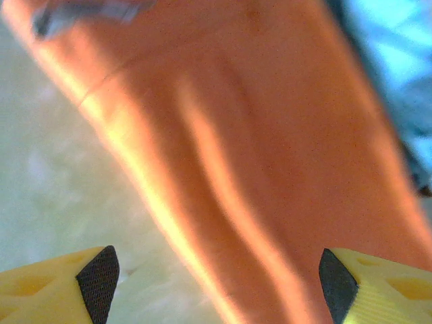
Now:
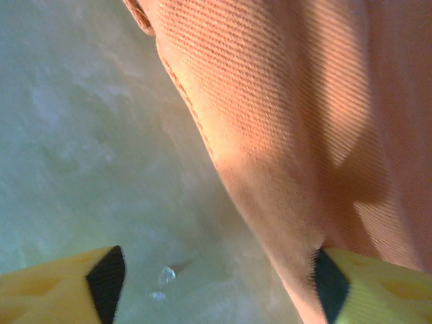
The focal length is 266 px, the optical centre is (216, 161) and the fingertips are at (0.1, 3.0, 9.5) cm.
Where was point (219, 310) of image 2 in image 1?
[159, 305]
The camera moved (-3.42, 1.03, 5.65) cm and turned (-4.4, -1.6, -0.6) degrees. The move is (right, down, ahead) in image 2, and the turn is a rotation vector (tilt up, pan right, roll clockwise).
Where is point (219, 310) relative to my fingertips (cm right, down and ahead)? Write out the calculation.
In image 1: (159, 305)
Lens distortion: small
With the camera's turn undone = (159, 305) rotated by (4.4, 1.6, 0.6) degrees = (167, 278)
Disparity in x = 167 - 219 = -52 px
Pixels from centre = 167 - 216 = -49 px
Depth = (focal length · move right - pixels from centre · move ahead) / disparity = (266 · (-3.42) - (-49) · 5.65) / (-52) = (-909.72 - (-276.85)) / (-52) = -632.87 / (-52) = 12.2 cm
Right of the camera = (x - centre x) · depth / focal length = (219 - 216) · 12.2 / 266 = 0.1 cm
Down from the camera = (y - centre y) · depth / focal length = (310 - 161) · 12.2 / 266 = 6.8 cm
From the fingertips = (right, down, depth) - fingertips = (0.1, 6.8, 12.2) - (0.1, 3.0, 9.5) = (0.0, 3.8, 2.7) cm
If I closed now, would that point be between the fingertips? no
